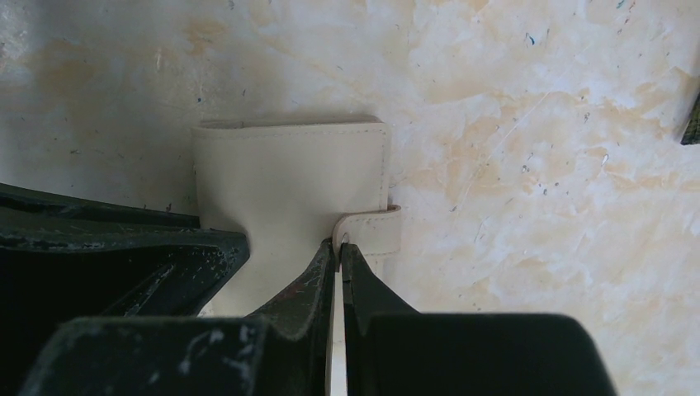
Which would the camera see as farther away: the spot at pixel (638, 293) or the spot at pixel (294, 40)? spot at pixel (638, 293)
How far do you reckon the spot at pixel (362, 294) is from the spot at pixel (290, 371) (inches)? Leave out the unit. 1.8
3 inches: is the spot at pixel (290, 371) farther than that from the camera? no
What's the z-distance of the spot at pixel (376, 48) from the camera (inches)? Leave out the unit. 5.7
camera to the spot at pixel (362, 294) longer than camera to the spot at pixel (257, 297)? no
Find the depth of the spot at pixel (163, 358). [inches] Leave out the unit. 1.2
